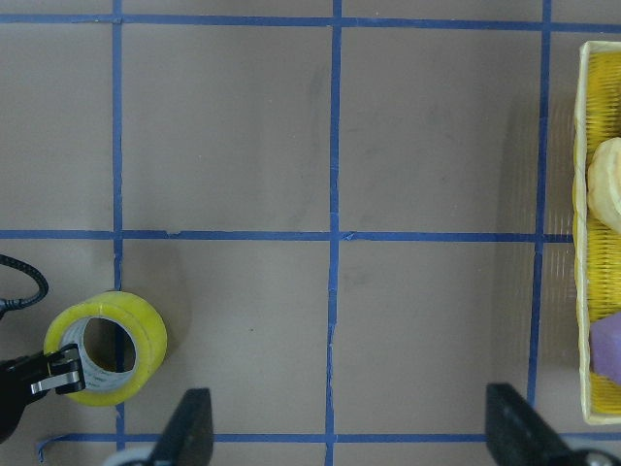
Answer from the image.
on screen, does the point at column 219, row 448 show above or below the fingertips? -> In the photo, the point at column 219, row 448 is below the fingertips.
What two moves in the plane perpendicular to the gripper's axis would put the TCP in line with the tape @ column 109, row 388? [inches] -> The in-plane displacement from the gripper axis to the tape @ column 109, row 388 amounts to 9.0 inches to the left and 5.4 inches down.
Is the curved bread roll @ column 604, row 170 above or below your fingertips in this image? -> In the image, the curved bread roll @ column 604, row 170 is above the fingertips.
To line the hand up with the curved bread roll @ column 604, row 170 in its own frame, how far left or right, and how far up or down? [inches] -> Move the gripper 11.4 inches to the right and 3.6 inches up.
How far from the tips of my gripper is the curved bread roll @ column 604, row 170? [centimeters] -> Estimated at 44.0 centimeters.
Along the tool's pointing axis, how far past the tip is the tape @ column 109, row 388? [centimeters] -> About 29.9 centimeters along the axis.
